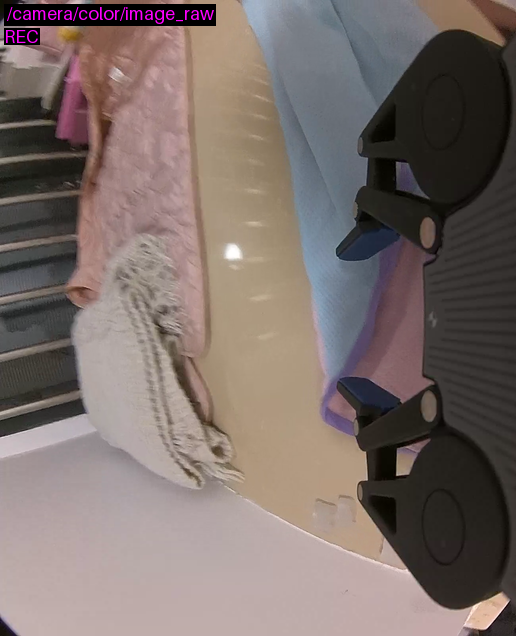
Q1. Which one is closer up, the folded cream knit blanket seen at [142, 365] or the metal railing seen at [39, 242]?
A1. The folded cream knit blanket, it seems.

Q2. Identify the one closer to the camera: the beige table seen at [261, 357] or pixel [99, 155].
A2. Pretty sure it's the beige table seen at [261, 357].

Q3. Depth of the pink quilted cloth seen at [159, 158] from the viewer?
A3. Roughly 13 inches.

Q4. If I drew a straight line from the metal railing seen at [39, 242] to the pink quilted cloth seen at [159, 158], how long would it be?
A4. Roughly 20 inches in a straight line.

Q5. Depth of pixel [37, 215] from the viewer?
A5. It's about 23 inches away.

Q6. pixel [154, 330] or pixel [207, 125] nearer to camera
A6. Pixel [207, 125], by the look of it.

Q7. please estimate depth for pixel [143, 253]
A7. 14 inches, roughly.

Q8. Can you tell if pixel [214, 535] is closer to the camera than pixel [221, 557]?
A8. No.

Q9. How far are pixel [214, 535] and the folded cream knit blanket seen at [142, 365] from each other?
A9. Somewhere around 9 inches.

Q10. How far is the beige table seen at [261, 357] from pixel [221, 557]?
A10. I'd say 9 inches.

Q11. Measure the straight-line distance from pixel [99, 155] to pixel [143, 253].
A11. I get 18 inches.

